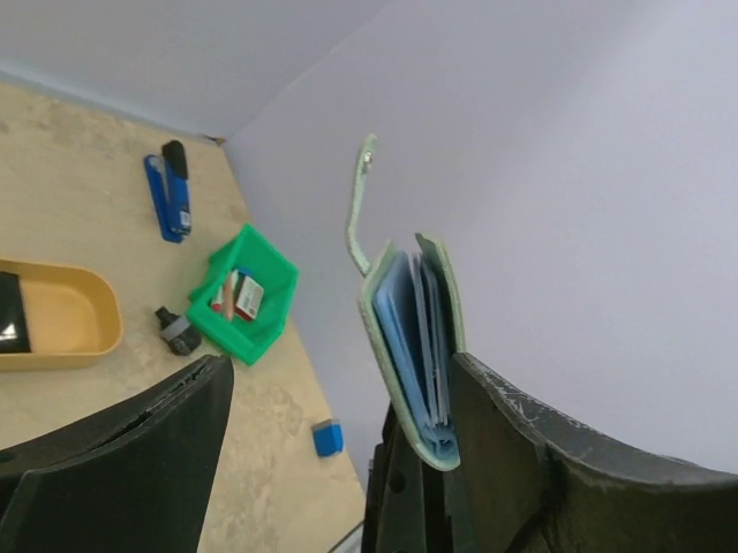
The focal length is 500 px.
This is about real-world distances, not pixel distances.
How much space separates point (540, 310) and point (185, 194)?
540 mm

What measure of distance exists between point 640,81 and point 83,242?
2.450ft

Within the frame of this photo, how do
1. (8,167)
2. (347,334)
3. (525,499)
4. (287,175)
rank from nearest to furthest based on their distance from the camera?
1. (525,499)
2. (8,167)
3. (347,334)
4. (287,175)

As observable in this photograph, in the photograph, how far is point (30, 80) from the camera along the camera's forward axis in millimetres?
644

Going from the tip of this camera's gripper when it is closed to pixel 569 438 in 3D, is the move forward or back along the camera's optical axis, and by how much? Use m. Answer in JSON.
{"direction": "back", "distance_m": 0.065}

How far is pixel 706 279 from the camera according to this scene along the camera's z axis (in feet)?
2.078

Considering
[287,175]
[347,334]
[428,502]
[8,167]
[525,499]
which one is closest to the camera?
[525,499]

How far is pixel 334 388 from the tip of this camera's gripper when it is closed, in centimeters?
73.1

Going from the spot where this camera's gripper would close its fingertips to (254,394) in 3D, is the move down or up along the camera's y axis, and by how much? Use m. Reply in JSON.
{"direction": "down", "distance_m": 0.144}

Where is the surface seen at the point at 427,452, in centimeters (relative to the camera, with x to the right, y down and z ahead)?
(2.0, 6.2, 17.3)

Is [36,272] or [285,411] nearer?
[36,272]

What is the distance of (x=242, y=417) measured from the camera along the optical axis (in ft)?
2.200

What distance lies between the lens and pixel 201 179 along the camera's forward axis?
84.8 centimetres

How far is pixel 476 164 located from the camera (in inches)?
29.73

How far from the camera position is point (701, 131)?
63.6 cm

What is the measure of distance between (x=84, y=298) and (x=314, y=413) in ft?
1.287

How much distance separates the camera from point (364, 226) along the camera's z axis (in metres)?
0.838

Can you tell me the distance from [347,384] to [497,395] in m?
0.762

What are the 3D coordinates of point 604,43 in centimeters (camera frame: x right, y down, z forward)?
(32.5, -32.1, 68.3)

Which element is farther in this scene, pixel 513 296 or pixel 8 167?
pixel 513 296

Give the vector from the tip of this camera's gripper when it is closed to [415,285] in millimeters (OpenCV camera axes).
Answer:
(25, -23, 27)

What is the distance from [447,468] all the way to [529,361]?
1.901ft

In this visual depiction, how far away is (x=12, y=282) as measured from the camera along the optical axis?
0.472 m

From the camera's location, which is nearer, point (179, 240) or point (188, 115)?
point (179, 240)

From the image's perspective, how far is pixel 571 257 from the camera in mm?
695

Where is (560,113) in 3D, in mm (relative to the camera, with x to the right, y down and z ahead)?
(272, -231, 704)

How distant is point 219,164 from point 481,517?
89.6 centimetres
